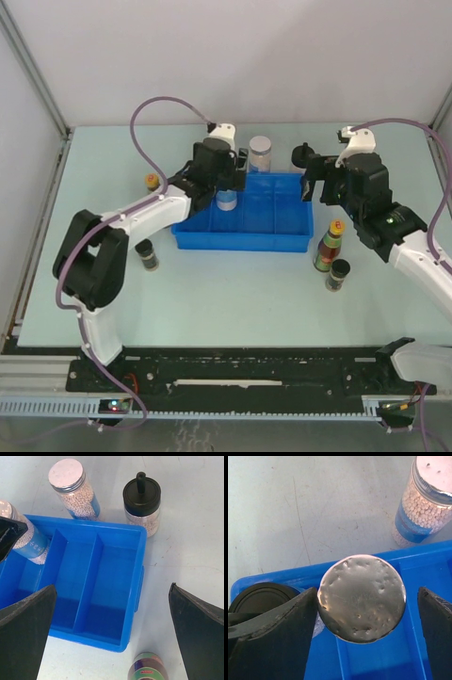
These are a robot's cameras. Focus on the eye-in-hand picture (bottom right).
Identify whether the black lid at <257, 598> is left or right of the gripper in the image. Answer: Left
